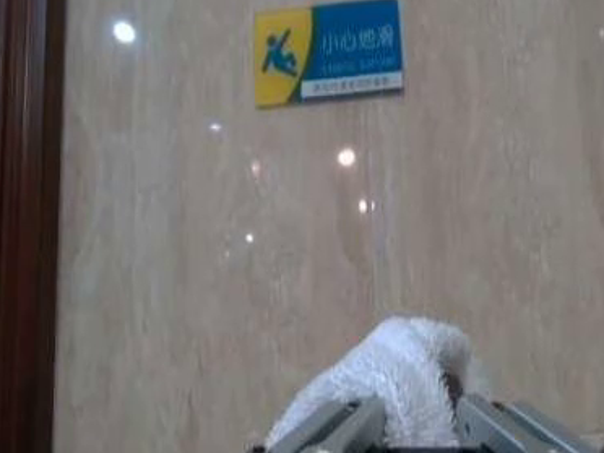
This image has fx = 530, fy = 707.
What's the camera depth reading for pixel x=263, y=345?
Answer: 39.7 cm.
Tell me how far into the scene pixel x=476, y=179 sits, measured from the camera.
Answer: 38.1 cm.
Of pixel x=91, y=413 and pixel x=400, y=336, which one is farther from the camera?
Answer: Pixel x=91, y=413.
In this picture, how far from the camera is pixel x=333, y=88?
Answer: 41.1 cm.
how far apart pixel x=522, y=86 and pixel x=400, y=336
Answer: 26.5 cm.
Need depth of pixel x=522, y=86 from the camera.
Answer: 38.3 cm.
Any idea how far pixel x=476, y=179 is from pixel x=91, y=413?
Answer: 31.2 cm.
